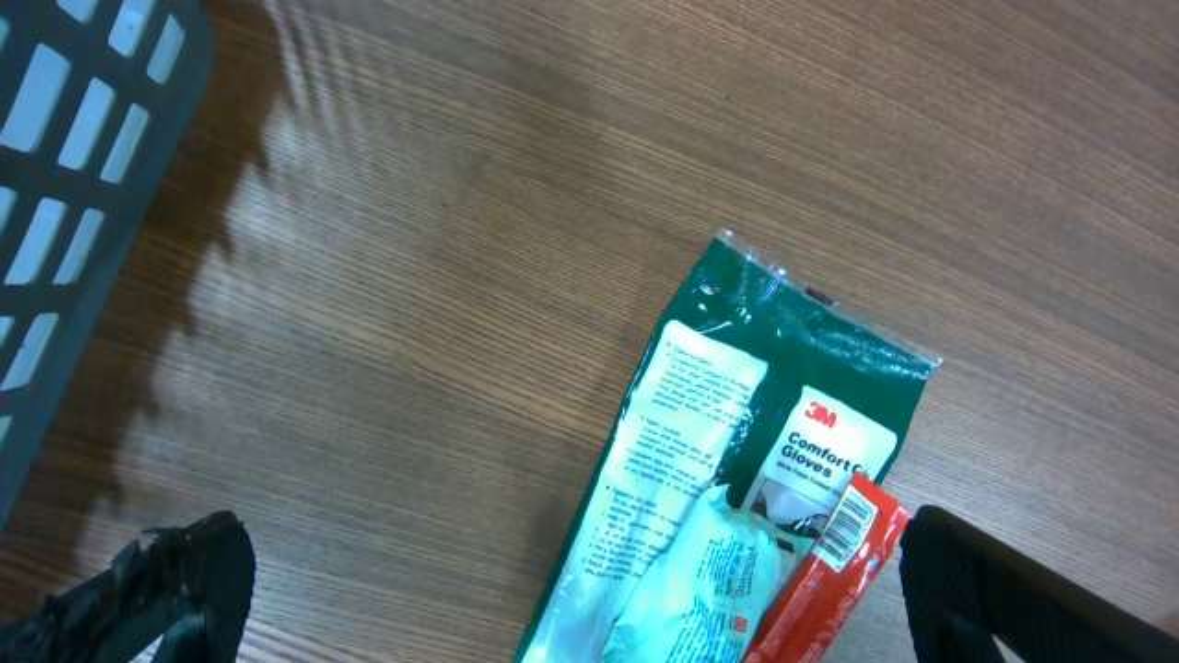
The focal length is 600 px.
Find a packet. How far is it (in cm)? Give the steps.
Pixel: (807, 614)
Edges: (801, 565), (858, 602)
Size in pixels = √((858 - 801)² + (602 - 565)²) = 68 px
True size ≈ 2.8 cm
Depth = focal length × true size / size in pixels = 600 × 2.8 / 68 = 24.7 cm
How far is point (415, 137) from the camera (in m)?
0.260
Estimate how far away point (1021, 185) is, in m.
0.310
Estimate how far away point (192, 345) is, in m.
0.246
